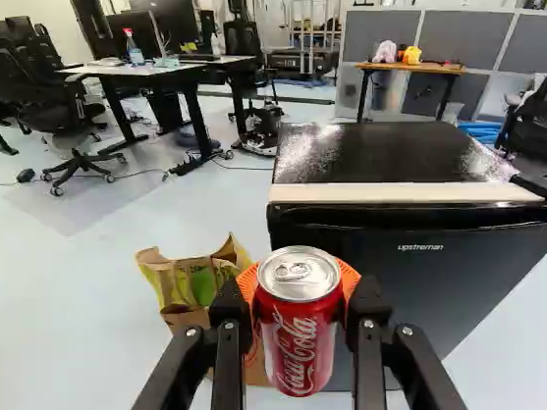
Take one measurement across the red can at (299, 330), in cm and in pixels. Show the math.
Physical size ≈ 12.1 cm
Edge pixels: (299, 246), (299, 396)
Size in the image = 396 - 246 = 150 px
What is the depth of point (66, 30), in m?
4.336
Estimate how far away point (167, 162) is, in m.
2.315
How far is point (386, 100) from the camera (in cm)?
297.6
